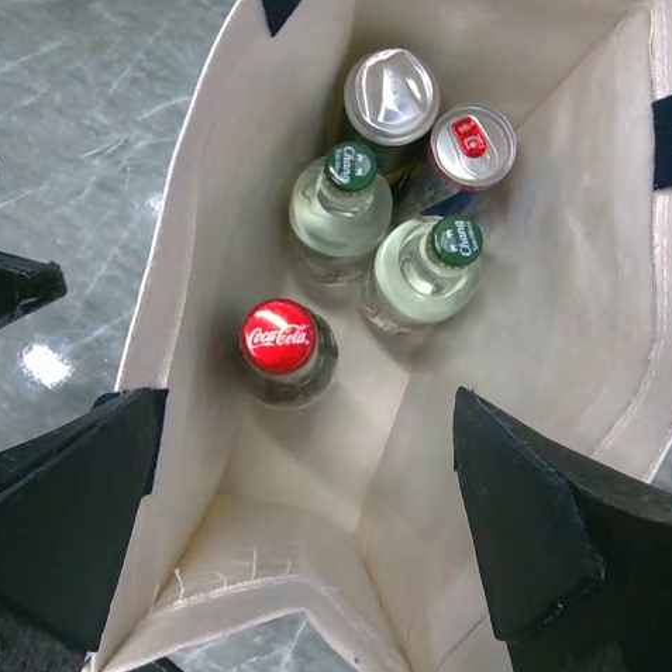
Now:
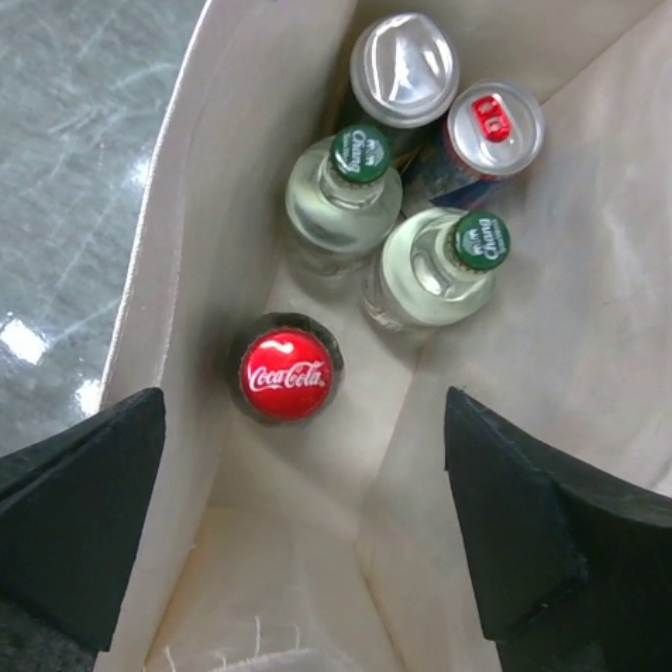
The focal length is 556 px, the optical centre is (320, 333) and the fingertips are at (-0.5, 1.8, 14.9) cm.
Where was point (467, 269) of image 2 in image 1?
[445, 265]
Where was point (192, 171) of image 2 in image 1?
[204, 177]
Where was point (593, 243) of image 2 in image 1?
[560, 243]
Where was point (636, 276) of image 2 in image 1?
[592, 268]
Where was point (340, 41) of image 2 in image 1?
[334, 73]
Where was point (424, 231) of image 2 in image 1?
[412, 237]
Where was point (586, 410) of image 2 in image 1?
[554, 389]
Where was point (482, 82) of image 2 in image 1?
[461, 106]
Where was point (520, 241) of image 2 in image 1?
[502, 247]
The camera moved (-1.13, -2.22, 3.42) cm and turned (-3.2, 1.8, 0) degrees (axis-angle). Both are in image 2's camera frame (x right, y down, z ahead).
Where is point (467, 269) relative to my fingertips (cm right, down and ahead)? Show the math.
Match in image 1: (445, 265)
Lens distortion: small
Corrected for the turn = (445, 265) rotated by (3.2, -1.8, 0) degrees = (428, 234)
Disparity in x = 428 - 467 = -39 px
Pixels from centre = 428 - 320 = 108 px
Depth = (focal length * move right - pixels from centre * move ahead) / disparity = (556 * (-1.13) - 108 * 3.42) / (-39) = (-628.28 - 369.36) / (-39) = -997.64 / (-39) = 25.6 cm
Right of the camera = (x - centre x) * depth / focal length = (467 - 320) * 25.6 / 556 = 6.8 cm
Down from the camera = (y - centre y) * depth / focal length = (269 - 333) * 25.6 / 556 = -2.9 cm
Offset = (right, down, depth) - fingertips = (6.8, -2.9, 25.6) - (-0.5, 1.8, 14.9) = (7.3, -4.7, 10.7) cm
Between the fingers? no
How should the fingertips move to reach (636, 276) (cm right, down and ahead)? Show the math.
Match in image 1: (592, 268)
Lens distortion: small
Corrected for the turn = (592, 268) rotated by (3.2, -1.8, 0) degrees = (573, 237)
Disparity in x = 573 - 636 = -63 px
Pixels from centre = 573 - 320 = 253 px
Depth = (focal length * move right - pixels from centre * move ahead) / disparity = (556 * (-1.13) - 253 * 3.42) / (-63) = (-628.28 - 865.26) / (-63) = -1493.54 / (-63) = 23.7 cm
Right of the camera = (x - centre x) * depth / focal length = (636 - 320) * 23.7 / 556 = 13.5 cm
Down from the camera = (y - centre y) * depth / focal length = (276 - 333) * 23.7 / 556 = -2.4 cm
Offset = (right, down, depth) - fingertips = (13.5, -2.4, 23.7) - (-0.5, 1.8, 14.9) = (14.0, -4.2, 8.8) cm
Between the fingers? no
